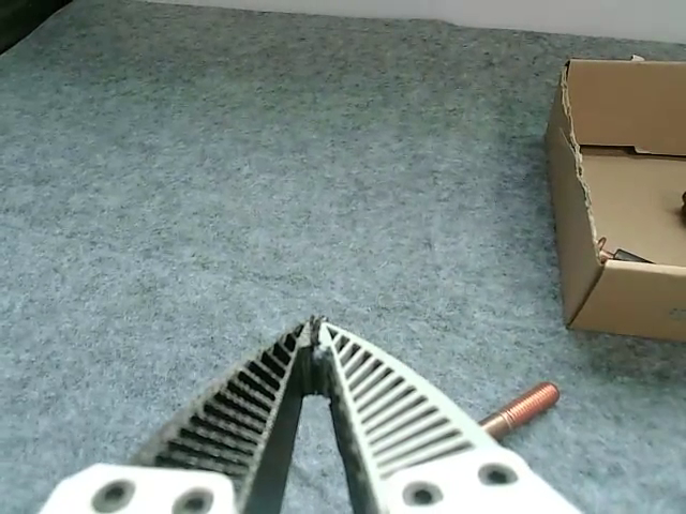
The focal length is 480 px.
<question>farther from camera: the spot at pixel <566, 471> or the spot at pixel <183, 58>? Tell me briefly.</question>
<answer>Farther: the spot at pixel <183, 58></answer>
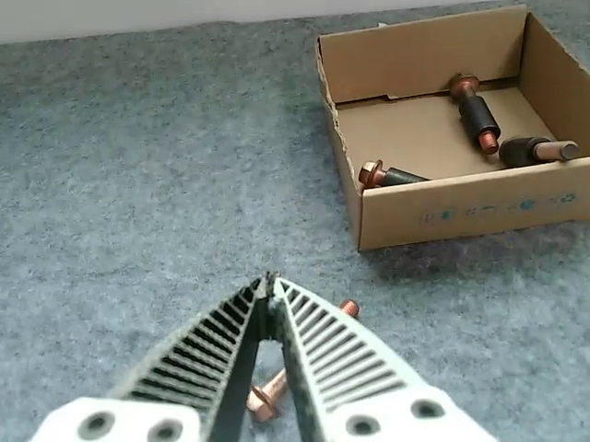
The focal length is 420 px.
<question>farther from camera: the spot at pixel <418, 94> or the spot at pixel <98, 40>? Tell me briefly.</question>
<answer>Farther: the spot at pixel <98, 40></answer>
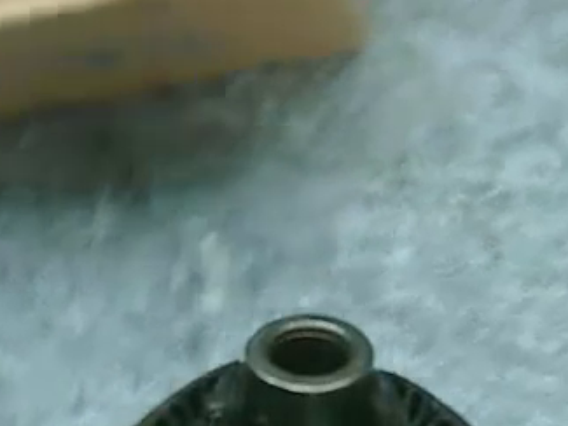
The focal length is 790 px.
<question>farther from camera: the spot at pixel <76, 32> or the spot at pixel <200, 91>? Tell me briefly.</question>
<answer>Farther: the spot at pixel <200, 91></answer>
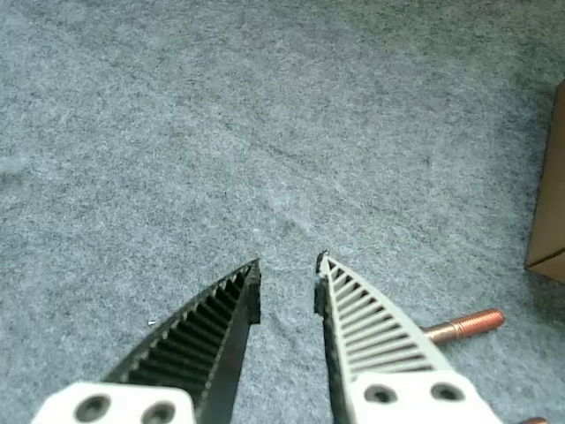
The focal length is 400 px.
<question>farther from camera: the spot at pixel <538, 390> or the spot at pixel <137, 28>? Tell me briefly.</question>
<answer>Farther: the spot at pixel <137, 28></answer>
